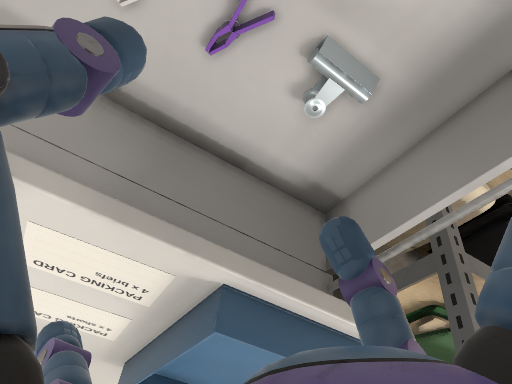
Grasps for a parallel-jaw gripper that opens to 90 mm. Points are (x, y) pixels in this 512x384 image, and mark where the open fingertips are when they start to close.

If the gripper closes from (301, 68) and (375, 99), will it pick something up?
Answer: Yes

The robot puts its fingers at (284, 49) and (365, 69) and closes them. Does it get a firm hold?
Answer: No

